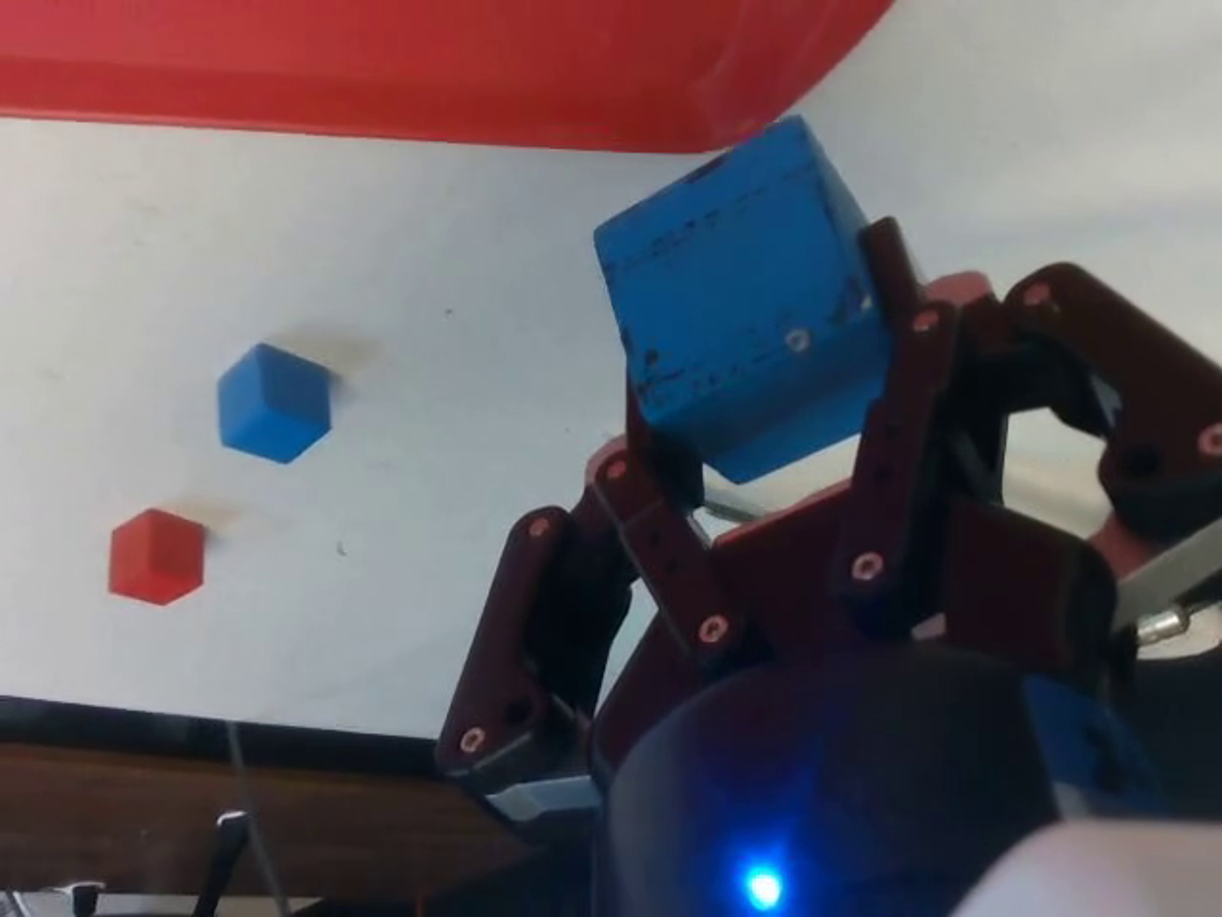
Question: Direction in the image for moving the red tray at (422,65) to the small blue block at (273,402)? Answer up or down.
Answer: down

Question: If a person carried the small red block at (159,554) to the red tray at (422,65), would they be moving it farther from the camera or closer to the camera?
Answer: closer

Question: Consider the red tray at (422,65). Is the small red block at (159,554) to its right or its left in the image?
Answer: left

